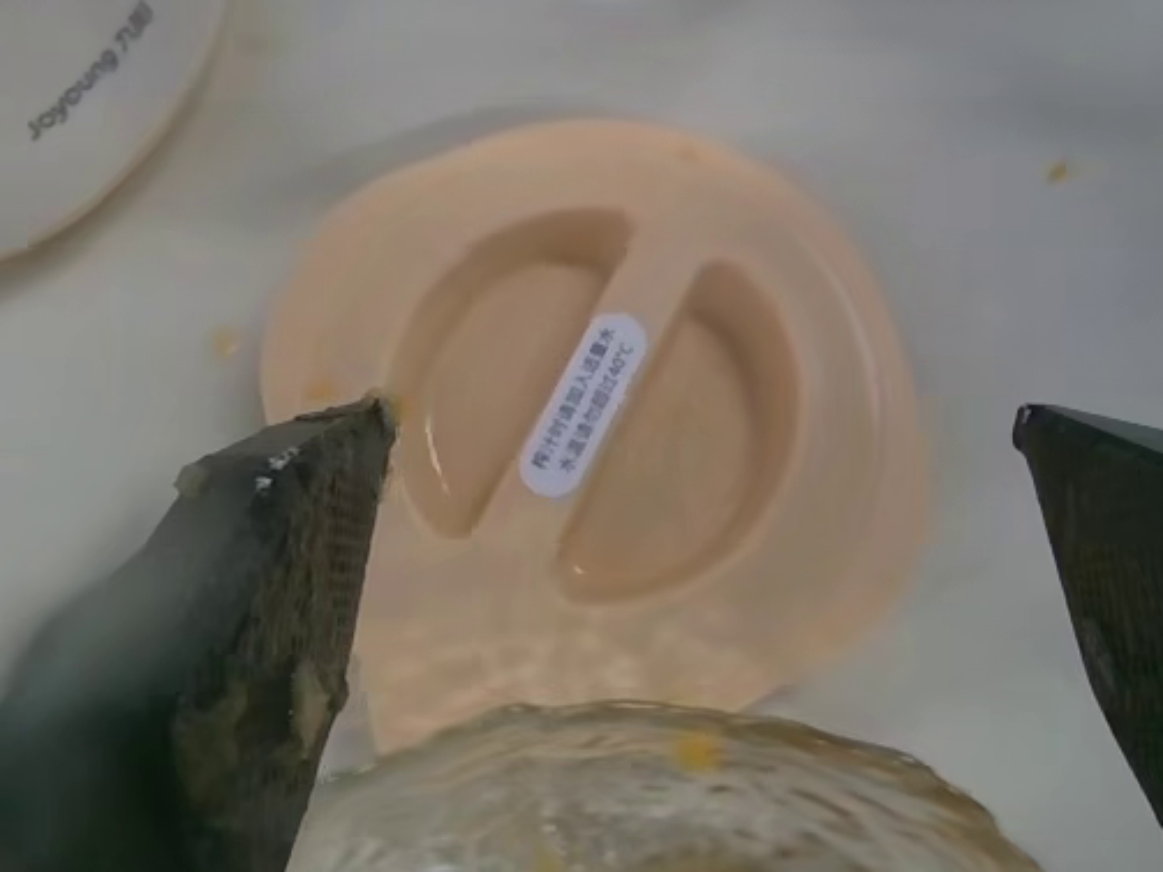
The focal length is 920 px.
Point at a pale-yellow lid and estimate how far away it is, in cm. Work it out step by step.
Position in the image: (599, 412)
Edges: (502, 136), (693, 704)
Size in pixels = sqrt((693 - 502)^2 + (704 - 136)^2) = 599 px
Actual size: about 12.8 cm
Distance from the camera = focal length * actual size / size in pixels = 920 * 12.8 / 599 = 19.7 cm
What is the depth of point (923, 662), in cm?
18.1
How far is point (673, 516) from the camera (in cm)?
18.1
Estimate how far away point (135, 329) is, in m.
0.202
